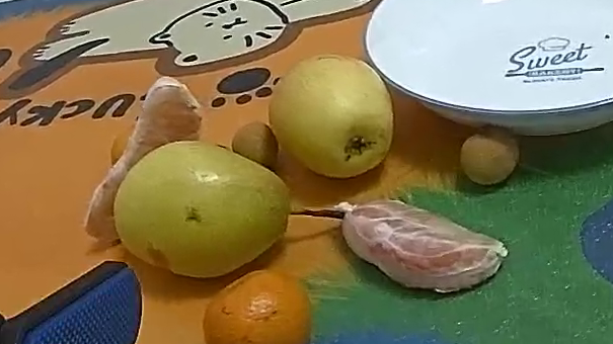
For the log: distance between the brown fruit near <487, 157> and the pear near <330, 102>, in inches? 3in
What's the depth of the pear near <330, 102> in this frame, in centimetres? 36cm
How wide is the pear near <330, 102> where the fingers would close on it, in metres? 0.06m
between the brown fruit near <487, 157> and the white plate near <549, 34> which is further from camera the white plate
